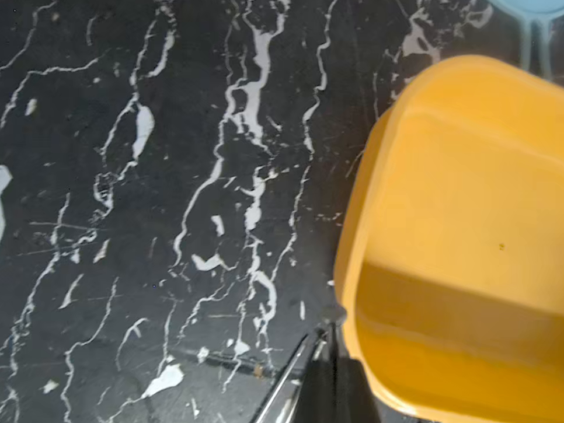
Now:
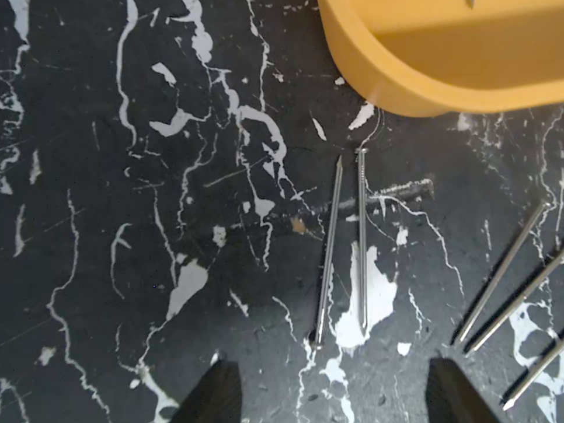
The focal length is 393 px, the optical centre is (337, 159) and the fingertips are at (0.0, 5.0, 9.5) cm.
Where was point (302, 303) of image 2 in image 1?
out of view
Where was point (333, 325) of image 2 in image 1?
out of view
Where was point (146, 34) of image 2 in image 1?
[218, 191]
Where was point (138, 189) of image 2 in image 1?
[163, 298]
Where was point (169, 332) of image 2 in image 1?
[138, 407]
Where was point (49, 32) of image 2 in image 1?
[154, 160]
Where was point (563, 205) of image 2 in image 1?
out of view
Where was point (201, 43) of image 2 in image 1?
[252, 214]
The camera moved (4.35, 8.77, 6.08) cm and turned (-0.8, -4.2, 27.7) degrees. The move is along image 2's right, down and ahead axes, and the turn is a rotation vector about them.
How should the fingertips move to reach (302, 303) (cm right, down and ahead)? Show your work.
In image 1: out of view, so can't triangulate
Estimated depth ≈ 16.1 cm
Right of the camera ≈ -1.5 cm
Down from the camera ≈ 5.5 cm
Offset = (right, down, depth) − fingertips = (-1.5, 5.5, 16.1) − (0.0, 5.0, 9.5) = (-1.5, 0.5, 6.6) cm
Would closing now pinch that exact spot? no
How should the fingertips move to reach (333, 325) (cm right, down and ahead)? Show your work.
In image 1: out of view, so can't triangulate
Estimated depth ≈ 16.1 cm
Right of the camera ≈ -0.2 cm
Down from the camera ≈ 6.4 cm
Offset = (right, down, depth) − fingertips = (-0.2, 6.4, 16.1) − (0.0, 5.0, 9.5) = (-0.2, 1.4, 6.6) cm
Would closing now pinch that exact spot? no
